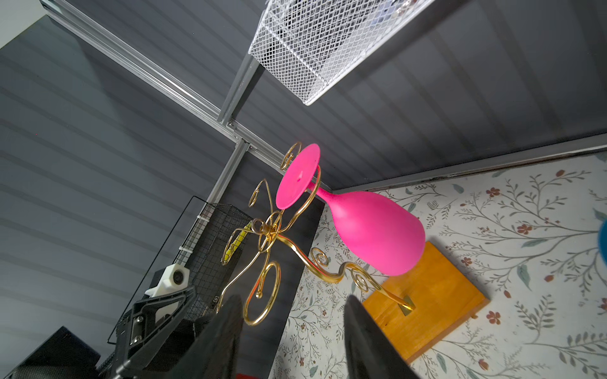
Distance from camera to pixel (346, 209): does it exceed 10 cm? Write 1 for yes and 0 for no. 1
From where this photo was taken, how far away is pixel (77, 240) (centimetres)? Approx. 50 cm
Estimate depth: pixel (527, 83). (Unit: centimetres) Approx. 30 cm
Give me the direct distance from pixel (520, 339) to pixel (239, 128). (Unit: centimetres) Approx. 73 cm
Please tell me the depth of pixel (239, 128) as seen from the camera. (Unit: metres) Approx. 0.70 m
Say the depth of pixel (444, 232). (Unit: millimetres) Approx. 415 mm
